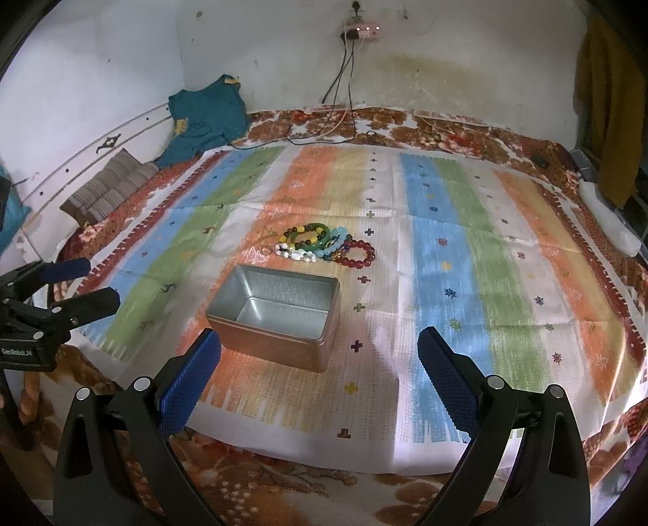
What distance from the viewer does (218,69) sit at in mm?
923

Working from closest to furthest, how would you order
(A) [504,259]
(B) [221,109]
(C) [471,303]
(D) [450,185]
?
(C) [471,303] → (A) [504,259] → (D) [450,185] → (B) [221,109]

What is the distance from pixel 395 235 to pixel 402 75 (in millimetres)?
873

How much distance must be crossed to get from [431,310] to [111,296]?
357 mm

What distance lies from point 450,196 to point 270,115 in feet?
2.981

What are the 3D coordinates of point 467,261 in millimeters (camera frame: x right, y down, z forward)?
(255, -4, 389)

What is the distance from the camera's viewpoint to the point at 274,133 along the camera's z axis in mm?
905

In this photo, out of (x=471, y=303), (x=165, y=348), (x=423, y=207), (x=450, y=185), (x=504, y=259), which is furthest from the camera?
(x=450, y=185)

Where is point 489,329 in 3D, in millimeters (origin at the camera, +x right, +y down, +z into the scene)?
(238, 94, 292)

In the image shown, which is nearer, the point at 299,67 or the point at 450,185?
the point at 450,185

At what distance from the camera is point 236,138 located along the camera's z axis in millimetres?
911

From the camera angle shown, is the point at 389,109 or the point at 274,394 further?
the point at 389,109

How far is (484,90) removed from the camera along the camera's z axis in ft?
2.367

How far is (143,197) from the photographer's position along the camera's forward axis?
0.646 meters

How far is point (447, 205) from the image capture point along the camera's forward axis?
1.671 ft

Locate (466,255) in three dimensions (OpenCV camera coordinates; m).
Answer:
(0.260, -0.015, 0.400)

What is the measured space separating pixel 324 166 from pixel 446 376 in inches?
26.01

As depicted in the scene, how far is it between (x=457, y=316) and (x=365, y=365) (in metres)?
0.156

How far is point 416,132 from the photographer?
82.9cm

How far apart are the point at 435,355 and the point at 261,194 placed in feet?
1.836

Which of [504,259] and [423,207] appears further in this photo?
[423,207]

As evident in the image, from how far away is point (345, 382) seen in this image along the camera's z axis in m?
0.257

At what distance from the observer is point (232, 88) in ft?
3.171
